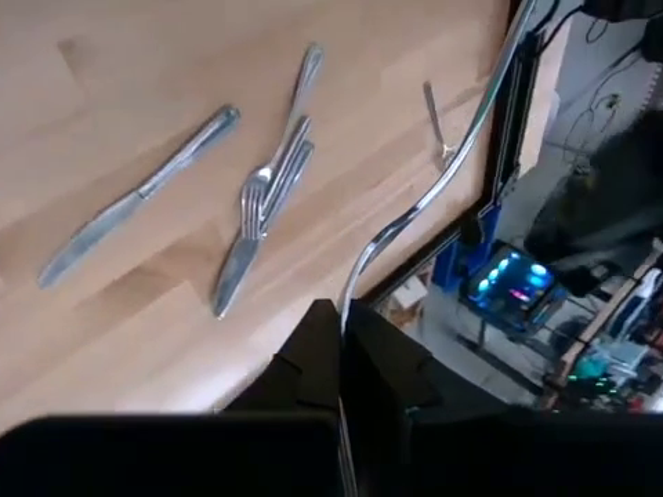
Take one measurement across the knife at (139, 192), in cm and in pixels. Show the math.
Actual span ≈ 21.1 cm
Edge pixels: (39, 279), (237, 109)
Span in pixels = sqrt((237 - 39)^2 + (279 - 109)^2) = 261 px
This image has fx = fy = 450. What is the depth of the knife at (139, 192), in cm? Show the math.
Distance from the camera = focal length * actual span / span in pixels = 450 * 21.1 / 261 = 36.4 cm
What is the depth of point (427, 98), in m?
0.56
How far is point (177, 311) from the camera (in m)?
0.46
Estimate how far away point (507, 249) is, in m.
3.26
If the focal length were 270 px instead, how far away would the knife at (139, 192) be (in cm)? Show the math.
Distance from the camera = focal length * actual span / span in pixels = 270 * 21.1 / 261 = 21.8 cm
